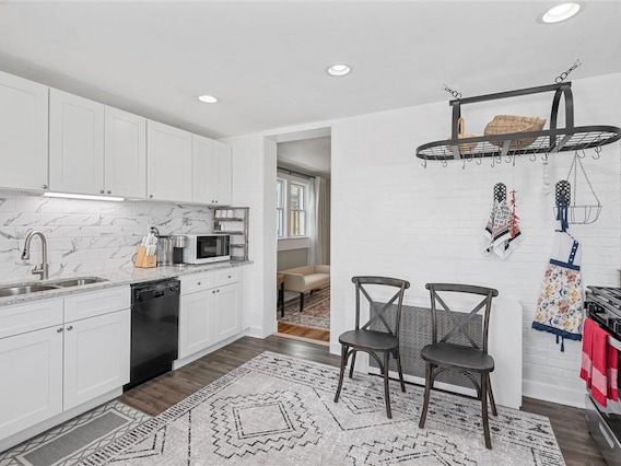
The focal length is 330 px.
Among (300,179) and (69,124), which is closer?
(69,124)

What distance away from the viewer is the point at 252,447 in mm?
2043

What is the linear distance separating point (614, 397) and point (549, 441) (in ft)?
1.79

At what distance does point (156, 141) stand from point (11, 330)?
198 cm

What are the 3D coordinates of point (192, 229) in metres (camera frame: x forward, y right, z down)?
(4.16, -1.47, -0.05)

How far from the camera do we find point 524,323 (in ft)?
9.15

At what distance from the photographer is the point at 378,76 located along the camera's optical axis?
2.53 meters

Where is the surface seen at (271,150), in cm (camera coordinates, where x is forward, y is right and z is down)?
(417, -49, -103)

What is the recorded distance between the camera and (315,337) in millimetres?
4111

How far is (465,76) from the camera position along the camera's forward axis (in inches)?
98.7

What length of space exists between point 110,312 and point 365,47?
8.55ft

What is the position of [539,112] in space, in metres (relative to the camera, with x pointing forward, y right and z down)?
(2.72, 1.84, -0.97)

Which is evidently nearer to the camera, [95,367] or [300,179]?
[95,367]

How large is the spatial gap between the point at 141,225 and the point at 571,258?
3934 mm

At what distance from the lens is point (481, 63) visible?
7.63ft

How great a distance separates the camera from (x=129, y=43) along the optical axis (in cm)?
204

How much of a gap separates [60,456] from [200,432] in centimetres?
79

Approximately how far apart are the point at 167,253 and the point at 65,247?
0.95 meters

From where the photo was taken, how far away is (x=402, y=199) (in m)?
3.25

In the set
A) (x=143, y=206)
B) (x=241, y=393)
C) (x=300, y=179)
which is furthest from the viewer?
(x=300, y=179)

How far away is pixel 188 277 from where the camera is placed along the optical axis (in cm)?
322

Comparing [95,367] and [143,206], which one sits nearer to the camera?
[95,367]

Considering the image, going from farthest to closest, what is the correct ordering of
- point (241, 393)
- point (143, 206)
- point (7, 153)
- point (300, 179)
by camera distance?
point (300, 179) > point (143, 206) > point (241, 393) > point (7, 153)
